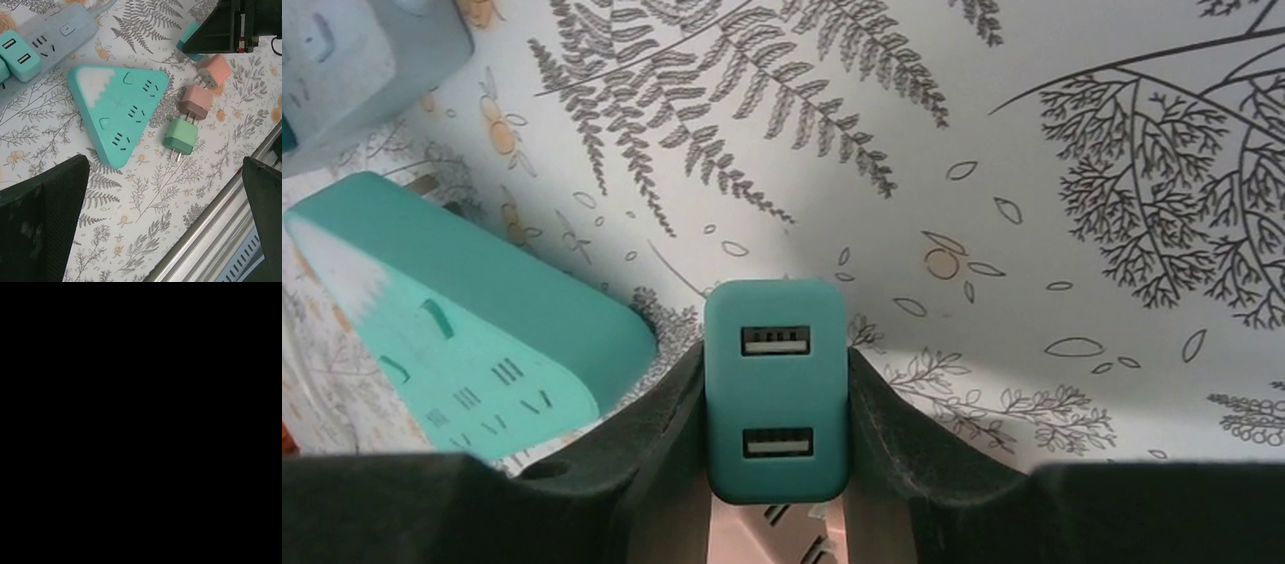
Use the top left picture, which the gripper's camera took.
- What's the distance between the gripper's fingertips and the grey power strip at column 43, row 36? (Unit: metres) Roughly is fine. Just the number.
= 0.24
